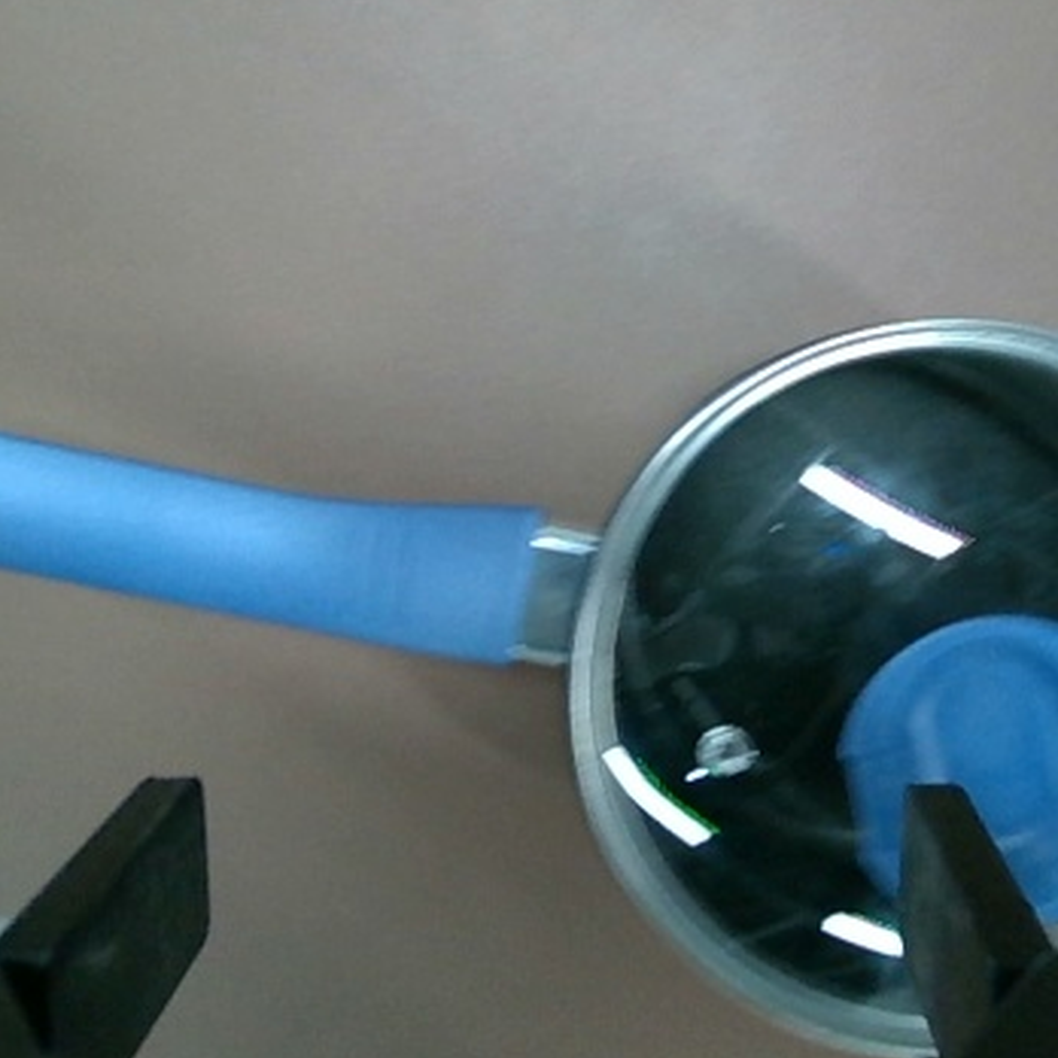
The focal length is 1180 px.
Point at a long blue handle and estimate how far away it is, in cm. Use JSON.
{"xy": [199, 545], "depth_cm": 26.4}
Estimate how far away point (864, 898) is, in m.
0.287
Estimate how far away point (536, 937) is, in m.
0.358
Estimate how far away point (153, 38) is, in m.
0.352
